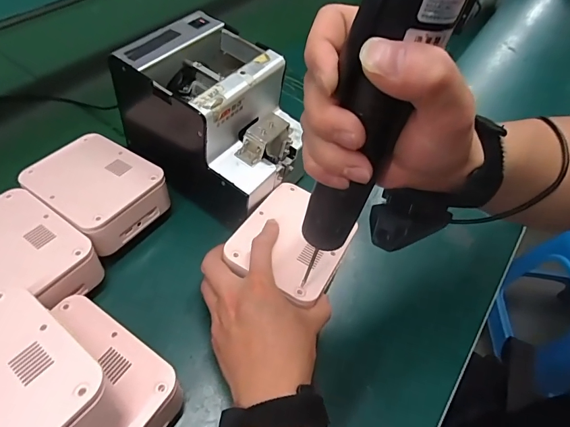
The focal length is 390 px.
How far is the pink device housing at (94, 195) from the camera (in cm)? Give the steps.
Edges: (58, 149), (146, 228)
True size: about 12.7 cm
Apparent size = sqrt((146 - 58)^2 + (228 - 149)^2) = 118 px
Depth = focal length * true size / apparent size = 390 * 12.7 / 118 = 42.0 cm
